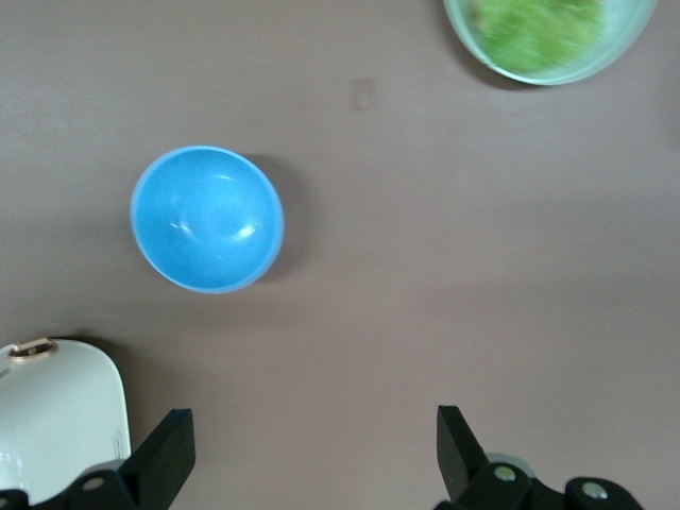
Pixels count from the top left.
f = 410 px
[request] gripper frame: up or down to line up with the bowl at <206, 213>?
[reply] For pointing at the bowl at <206, 213>, the required vertical shift in gripper coordinates is up.
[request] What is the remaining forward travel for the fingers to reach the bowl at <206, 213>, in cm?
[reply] 26.1 centimeters ahead.
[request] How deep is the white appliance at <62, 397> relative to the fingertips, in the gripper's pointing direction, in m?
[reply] 0.207 meters.
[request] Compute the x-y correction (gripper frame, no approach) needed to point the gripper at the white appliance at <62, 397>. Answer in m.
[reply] Move the gripper 0.251 meters to the left and 0.085 meters down.
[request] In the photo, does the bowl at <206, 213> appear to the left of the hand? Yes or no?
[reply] yes
